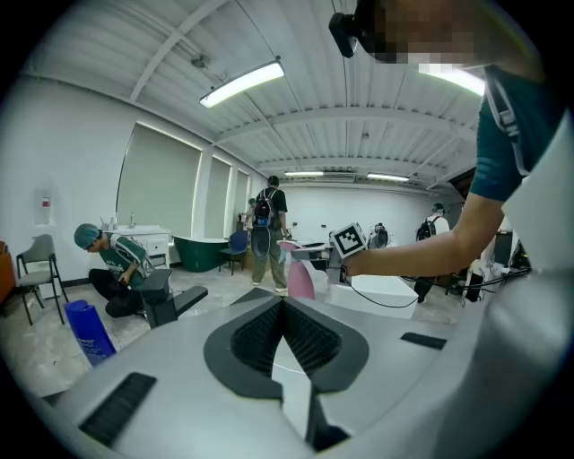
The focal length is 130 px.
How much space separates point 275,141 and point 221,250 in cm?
278.1

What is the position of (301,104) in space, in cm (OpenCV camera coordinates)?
(25.8, -200.2, 171.0)

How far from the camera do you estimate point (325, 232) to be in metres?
4.81

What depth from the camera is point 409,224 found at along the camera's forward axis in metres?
3.71

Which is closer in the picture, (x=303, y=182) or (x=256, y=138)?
(x=256, y=138)

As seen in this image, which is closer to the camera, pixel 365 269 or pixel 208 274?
pixel 365 269

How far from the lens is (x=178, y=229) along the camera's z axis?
2.49 metres

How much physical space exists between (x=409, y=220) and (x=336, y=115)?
426.7 centimetres

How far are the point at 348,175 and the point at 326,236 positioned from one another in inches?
87.85

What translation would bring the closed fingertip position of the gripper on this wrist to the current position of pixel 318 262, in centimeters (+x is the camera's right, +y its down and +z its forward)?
(9.1, 4.5, 28.2)

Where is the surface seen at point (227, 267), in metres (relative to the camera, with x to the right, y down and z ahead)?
(-1.288, 0.851, 2.806)

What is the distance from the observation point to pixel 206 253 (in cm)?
237.7

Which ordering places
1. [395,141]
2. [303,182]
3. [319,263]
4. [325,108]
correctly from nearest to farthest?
[319,263] → [325,108] → [395,141] → [303,182]

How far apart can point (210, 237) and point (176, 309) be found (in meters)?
3.66

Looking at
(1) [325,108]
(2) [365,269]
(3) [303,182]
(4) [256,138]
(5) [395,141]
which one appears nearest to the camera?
(2) [365,269]

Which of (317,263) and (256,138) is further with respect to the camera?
(256,138)

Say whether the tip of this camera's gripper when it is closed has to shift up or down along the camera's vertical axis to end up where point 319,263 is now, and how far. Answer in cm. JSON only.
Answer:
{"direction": "down", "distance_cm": 4.8}

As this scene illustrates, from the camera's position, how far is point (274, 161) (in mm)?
4035

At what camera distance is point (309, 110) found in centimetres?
181.0

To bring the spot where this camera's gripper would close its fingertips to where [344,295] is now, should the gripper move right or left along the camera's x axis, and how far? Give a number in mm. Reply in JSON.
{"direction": "right", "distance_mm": 524}

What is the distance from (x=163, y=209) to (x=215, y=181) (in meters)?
1.53

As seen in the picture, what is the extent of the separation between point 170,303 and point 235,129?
3273 mm

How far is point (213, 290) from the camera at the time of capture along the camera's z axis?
1.83m

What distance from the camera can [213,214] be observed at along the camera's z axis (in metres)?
3.39

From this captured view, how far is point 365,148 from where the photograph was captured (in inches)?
104.42

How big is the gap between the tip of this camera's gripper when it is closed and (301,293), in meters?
0.30

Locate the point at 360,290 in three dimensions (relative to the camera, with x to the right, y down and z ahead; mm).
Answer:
(650, 533, 1041)
